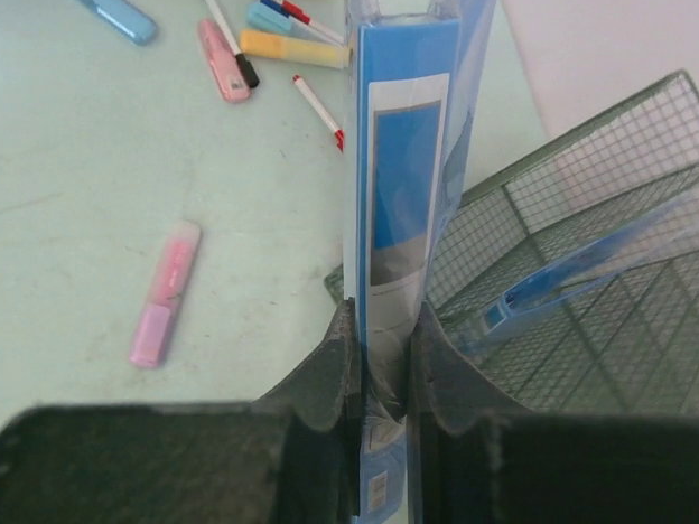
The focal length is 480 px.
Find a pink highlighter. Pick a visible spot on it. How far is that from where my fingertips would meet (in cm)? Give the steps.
Where the fingertips would meet: pixel (387, 310), depth ≈ 14.9 cm
Pink highlighter: pixel (152, 334), depth ≈ 35.2 cm
Forward = object depth - fingertip depth = 35.2 - 14.9 = 20.3 cm
Right of the fingertips ≈ -17.4 cm
Down from the fingertips ≈ 4.1 cm
Straight-line distance = √(forward² + right² + down²) = √(20.3² + (-17.4)² + 4.1²) = 27.0 cm
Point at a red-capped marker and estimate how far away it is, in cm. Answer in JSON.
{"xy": [300, 84], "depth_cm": 50.2}
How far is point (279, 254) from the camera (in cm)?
44.3
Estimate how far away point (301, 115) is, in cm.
50.1
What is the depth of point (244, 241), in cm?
42.8
